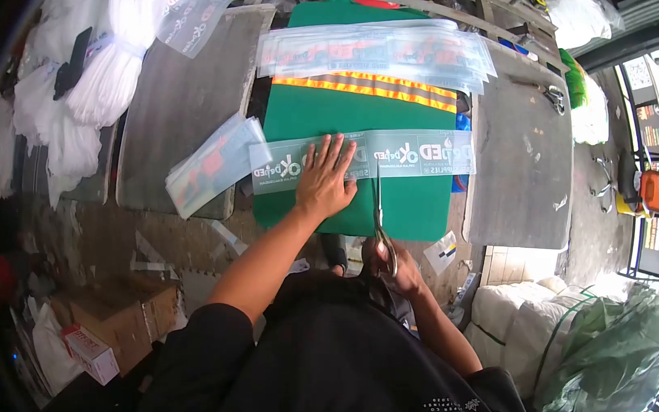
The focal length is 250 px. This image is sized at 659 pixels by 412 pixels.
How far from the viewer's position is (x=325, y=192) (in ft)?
1.469

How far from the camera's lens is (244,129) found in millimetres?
482

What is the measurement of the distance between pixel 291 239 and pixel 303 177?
0.127m

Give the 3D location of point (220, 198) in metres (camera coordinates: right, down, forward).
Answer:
(-0.232, -0.017, 0.498)

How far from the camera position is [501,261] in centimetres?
140.2

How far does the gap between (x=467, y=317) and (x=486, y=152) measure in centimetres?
125.0

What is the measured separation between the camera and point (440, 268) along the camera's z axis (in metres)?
1.297

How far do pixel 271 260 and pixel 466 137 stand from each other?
1.539 feet

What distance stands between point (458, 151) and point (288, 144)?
35.9 cm

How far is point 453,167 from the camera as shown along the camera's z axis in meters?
0.482

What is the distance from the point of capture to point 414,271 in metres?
0.403

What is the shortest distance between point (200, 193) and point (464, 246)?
136.0cm

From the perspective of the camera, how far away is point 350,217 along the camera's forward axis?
20.08 inches

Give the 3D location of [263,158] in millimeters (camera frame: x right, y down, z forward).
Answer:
(-133, -95, 481)

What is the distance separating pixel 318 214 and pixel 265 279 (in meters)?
0.153

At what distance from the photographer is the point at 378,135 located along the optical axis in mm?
479

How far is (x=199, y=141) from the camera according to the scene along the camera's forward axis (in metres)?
0.480

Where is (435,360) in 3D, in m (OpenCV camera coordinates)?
(0.148, 0.225, 0.289)
